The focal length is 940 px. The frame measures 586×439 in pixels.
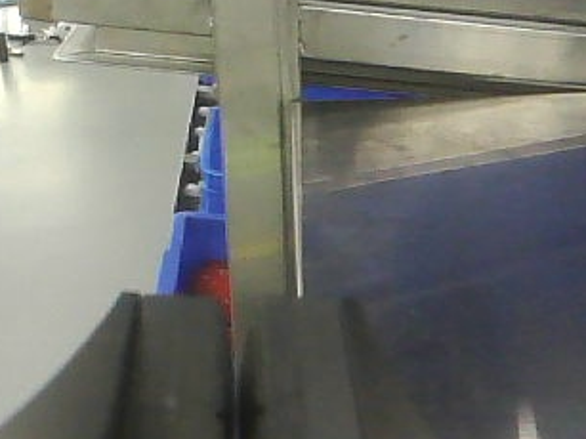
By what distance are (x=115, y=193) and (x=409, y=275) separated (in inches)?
79.26

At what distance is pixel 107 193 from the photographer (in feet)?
7.902

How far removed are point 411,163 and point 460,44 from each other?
0.160 metres

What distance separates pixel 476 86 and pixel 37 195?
1.848m

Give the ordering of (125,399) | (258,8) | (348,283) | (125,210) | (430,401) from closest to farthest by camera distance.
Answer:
(125,399) < (430,401) < (348,283) < (258,8) < (125,210)

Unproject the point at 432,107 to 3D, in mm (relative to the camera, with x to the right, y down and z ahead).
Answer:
(103, -83, 708)

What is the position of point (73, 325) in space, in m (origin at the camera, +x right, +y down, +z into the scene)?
(-0.428, 0.206, 1.825)

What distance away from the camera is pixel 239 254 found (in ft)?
2.395

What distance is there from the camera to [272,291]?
0.588 metres

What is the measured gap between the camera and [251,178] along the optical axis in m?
0.729

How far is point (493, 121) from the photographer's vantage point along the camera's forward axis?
676 millimetres

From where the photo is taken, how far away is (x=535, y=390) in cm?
37.5

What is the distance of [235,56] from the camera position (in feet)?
2.266

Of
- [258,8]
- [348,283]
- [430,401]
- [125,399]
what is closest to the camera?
[125,399]

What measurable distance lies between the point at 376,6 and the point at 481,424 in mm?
440

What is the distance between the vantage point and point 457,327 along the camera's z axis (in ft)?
1.374

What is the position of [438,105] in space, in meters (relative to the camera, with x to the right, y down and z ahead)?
(0.108, -0.086, 0.716)

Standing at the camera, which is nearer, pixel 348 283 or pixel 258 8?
pixel 348 283

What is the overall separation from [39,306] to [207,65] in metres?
1.277

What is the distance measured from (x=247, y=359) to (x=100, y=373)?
1.5 cm

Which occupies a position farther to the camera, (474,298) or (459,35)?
(459,35)

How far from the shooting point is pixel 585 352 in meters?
0.400

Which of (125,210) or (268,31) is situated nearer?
(268,31)
